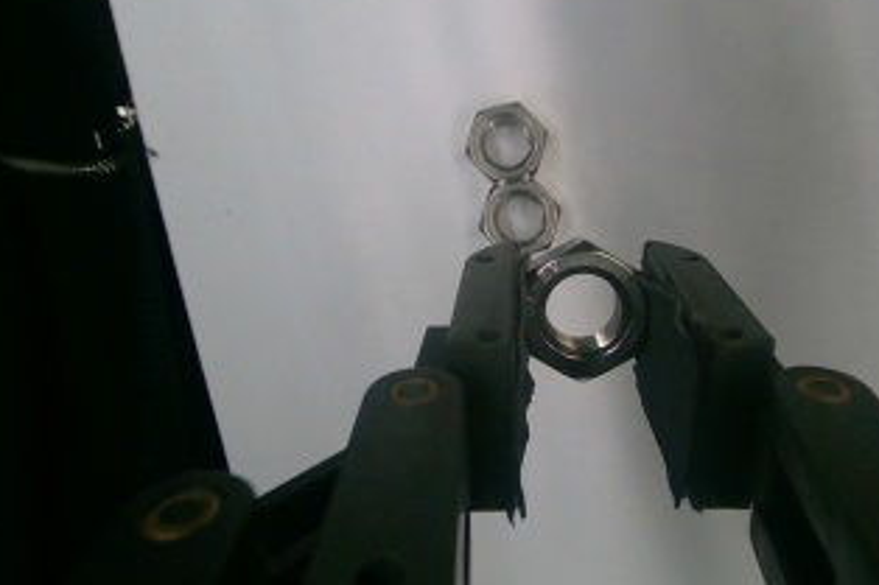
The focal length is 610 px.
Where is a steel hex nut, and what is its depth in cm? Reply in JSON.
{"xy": [510, 116], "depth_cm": 16.7}
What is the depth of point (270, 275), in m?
0.18
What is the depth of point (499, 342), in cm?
7.6
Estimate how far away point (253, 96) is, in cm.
17.5
